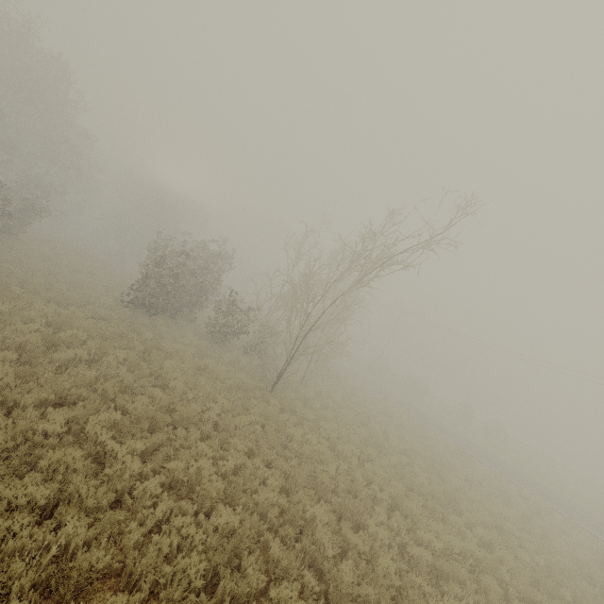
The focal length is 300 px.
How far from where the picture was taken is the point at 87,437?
22.9ft

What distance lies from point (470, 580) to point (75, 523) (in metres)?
8.69

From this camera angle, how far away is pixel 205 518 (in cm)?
621

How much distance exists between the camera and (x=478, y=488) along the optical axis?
14.7m

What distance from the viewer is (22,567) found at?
3754 mm

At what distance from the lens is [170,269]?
18.7m

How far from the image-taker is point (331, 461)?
398 inches

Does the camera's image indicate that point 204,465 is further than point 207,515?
Yes

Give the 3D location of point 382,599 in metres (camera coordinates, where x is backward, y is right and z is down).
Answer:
(-5.66, 1.51, 5.58)

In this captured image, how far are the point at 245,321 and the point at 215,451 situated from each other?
12264mm

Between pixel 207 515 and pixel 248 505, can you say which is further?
pixel 248 505

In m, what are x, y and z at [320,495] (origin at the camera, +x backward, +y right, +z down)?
(-8.63, 0.53, 5.54)

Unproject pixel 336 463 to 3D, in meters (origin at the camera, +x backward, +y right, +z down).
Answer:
(-10.09, 1.15, 5.41)

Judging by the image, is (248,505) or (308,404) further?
(308,404)

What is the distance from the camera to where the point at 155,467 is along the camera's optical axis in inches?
266

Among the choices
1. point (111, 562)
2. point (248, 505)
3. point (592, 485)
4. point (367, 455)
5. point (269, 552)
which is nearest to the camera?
point (111, 562)

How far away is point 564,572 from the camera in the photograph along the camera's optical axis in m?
10.2

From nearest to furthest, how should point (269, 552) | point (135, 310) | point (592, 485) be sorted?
point (269, 552), point (135, 310), point (592, 485)

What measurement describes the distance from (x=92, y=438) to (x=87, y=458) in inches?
16.3

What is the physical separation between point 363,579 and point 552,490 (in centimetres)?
2577

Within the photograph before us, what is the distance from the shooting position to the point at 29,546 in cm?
374
